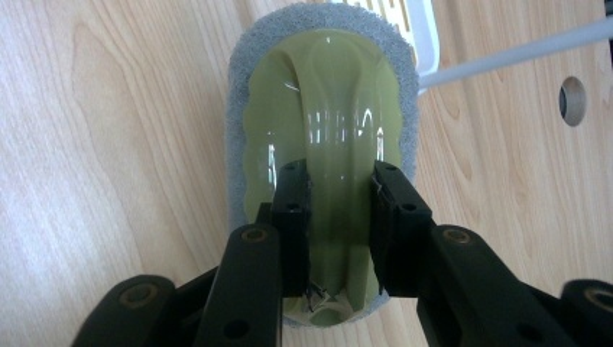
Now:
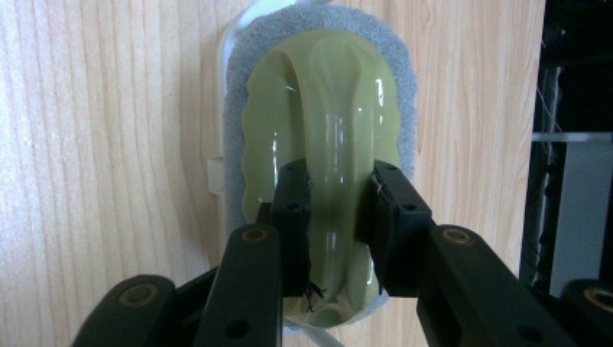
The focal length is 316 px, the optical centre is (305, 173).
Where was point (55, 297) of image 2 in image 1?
[226, 82]
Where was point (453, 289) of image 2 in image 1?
on the gripper
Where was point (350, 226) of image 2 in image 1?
moved
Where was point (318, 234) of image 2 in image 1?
moved
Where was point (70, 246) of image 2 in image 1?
[225, 42]
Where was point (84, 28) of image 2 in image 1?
out of view
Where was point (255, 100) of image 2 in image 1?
moved
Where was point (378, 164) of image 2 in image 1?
on the gripper
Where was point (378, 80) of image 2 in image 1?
moved
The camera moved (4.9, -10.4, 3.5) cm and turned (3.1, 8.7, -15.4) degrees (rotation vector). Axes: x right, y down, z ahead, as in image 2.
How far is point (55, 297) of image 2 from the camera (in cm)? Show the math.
Match in image 1: (226, 82)
Lens distortion: small
Without the rotation = (226, 82) rotated by (-3.1, -8.7, 15.4) degrees = (201, 72)
Disparity in y = 72 - 297 = -225 px
Pixels from centre = 72 - 173 = -101 px
Depth = (focal length × move down - pixels from centre × move ahead) / disparity = (316 × (-10.4) - (-101) × 3.5) / (-225) = (-3286.4 - (-353.5)) / (-225) = -2932.9 / (-225) = 13.0 cm
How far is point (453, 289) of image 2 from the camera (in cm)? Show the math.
Match in image 1: it moves with the camera, so can't triangulate
Estimated depth ≈ 5.9 cm
